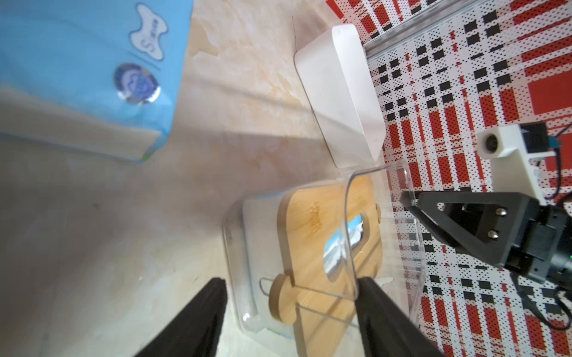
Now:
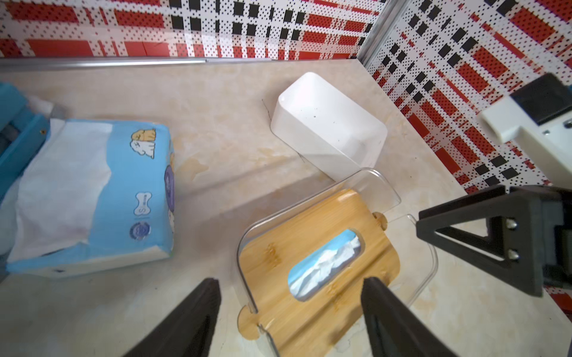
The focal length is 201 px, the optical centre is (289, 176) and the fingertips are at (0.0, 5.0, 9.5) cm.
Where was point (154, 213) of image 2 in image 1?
[169, 67]
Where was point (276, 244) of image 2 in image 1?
[319, 204]
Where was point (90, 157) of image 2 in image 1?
out of view
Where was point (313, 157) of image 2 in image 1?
[325, 121]
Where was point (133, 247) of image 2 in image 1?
[113, 109]
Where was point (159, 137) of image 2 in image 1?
out of view
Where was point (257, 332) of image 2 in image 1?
[294, 314]
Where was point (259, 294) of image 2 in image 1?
[300, 264]
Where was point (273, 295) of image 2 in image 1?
[311, 267]
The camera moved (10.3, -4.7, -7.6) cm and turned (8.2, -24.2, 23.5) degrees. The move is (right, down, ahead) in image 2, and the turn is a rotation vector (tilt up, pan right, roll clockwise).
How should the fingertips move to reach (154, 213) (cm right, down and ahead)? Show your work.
In image 1: (169, 67)
Lens distortion: small
Corrected for the turn = (169, 67) rotated by (-8.2, 24.2, -23.5) degrees = (246, 145)
Parallax in x = 246 − 154 = 92 px
Pixels from centre = 246 − 289 = -43 px
Depth = (focal length × move right − pixels from centre × move ahead) / parallax = (201 × 10.3 − (-43) × (-7.6)) / 92 = (2070.3 − 326.8) / 92 = 1743.5 / 92 = 19.0 cm
Right of the camera ≈ -12.8 cm
Down from the camera ≈ 3.2 cm
From the fingertips = (right, down, depth) − fingertips = (-12.8, 3.2, 19.0) − (0.0, 5.0, 9.5) = (-12.8, -1.8, 9.5) cm
Between the fingers? no
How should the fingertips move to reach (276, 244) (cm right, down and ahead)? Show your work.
In image 1: (319, 204)
Lens distortion: small
Corrected for the turn = (319, 204) rotated by (-8.2, 24.2, -23.5) degrees = (436, 204)
Parallax in x = 436 − 276 = 160 px
Pixels from centre = 436 − 289 = 147 px
Depth = (focal length × move right − pixels from centre × move ahead) / parallax = (201 × 10.3 − 147 × (-7.6)) / 160 = (2070.3 − (-1117.2)) / 160 = 3187.5 / 160 = 19.9 cm
Right of the camera ≈ -1.3 cm
Down from the camera ≈ 6.3 cm
From the fingertips = (right, down, depth) − fingertips = (-1.3, 6.3, 19.9) − (0.0, 5.0, 9.5) = (-1.3, 1.3, 10.4) cm
Between the fingers? no
